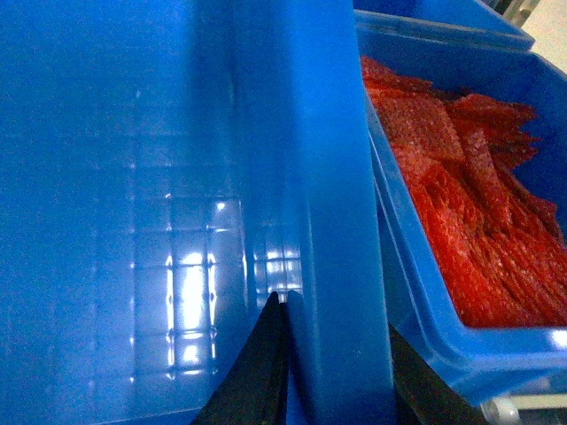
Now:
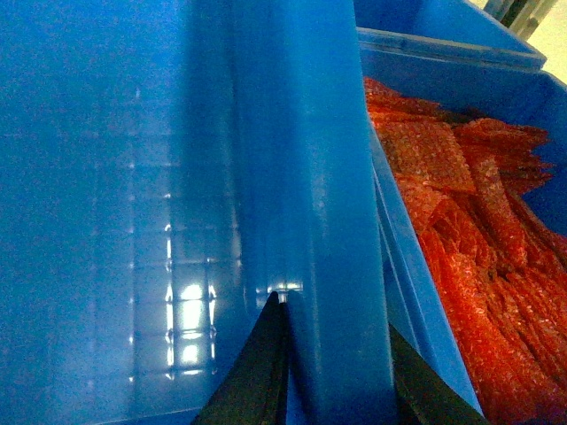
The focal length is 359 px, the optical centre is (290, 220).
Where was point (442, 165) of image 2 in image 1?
[434, 136]
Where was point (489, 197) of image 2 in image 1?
[477, 165]
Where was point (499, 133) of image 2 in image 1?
[488, 108]
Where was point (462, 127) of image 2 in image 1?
[453, 103]
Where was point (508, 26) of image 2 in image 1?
[501, 13]
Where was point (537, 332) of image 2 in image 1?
[517, 280]
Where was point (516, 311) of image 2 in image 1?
[499, 264]
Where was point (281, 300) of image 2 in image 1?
on the gripper
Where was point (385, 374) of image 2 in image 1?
on the gripper
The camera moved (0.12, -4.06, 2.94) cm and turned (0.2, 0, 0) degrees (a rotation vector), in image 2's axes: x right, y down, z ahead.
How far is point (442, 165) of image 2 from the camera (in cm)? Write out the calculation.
In image 1: (434, 136)
Lens distortion: small
Without the rotation = (434, 136) rotated by (-0.2, 0, 0) degrees = (434, 137)
Parallax in y = 137 - 165 = -28 px
Pixels from centre = 137 - 220 = -83 px
Depth = (focal length * move down - pixels from centre * move ahead) / parallax = (359 * (-4.06) - (-83) * 2.94) / (-28) = (-1457.54 - (-244.02)) / (-28) = -1213.52 / (-28) = 43.3 cm
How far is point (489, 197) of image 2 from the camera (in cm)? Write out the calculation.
In image 1: (477, 165)
Lens distortion: small
Without the rotation = (477, 165) rotated by (-0.2, 0, 0) degrees = (477, 166)
Parallax in y = 166 - 197 = -31 px
Pixels from centre = 166 - 220 = -54 px
Depth = (focal length * move down - pixels from centre * move ahead) / parallax = (359 * (-4.06) - (-54) * 2.94) / (-31) = (-1457.54 - (-158.76)) / (-31) = -1298.78 / (-31) = 41.9 cm
